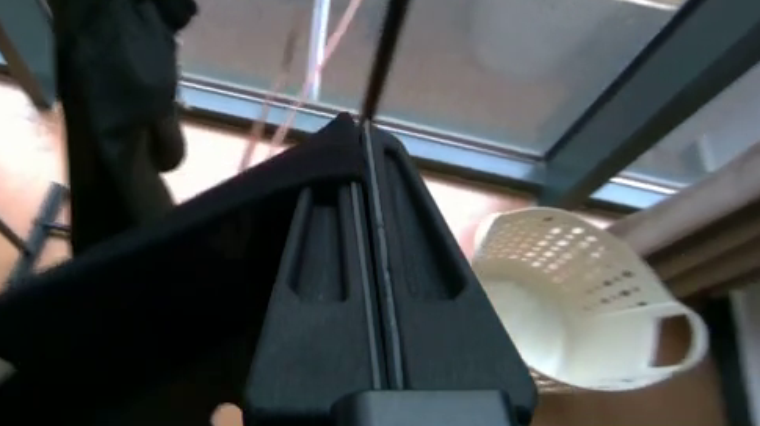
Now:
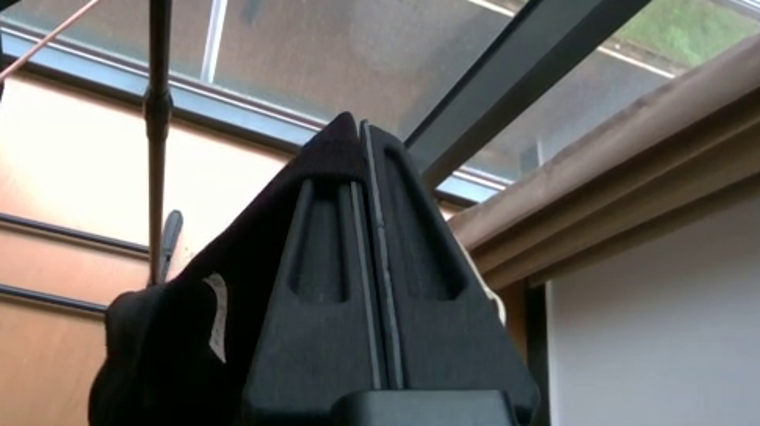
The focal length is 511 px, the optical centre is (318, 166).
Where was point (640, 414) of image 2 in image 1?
out of view
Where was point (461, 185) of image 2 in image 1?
[622, 191]
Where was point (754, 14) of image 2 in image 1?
out of view
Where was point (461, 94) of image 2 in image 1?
[616, 96]
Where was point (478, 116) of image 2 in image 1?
[644, 118]
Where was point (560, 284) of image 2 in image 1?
[752, 293]
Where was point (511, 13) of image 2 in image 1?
[673, 4]
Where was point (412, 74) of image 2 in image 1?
[557, 80]
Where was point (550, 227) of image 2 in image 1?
[743, 232]
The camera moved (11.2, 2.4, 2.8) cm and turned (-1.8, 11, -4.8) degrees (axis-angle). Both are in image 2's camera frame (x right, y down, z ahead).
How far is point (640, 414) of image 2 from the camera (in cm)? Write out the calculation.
Match in image 1: out of view, so can't triangulate
Depth: about 103.2 cm
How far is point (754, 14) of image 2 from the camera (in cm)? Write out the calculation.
Match in image 1: out of view, so can't triangulate
Depth: about 86.6 cm
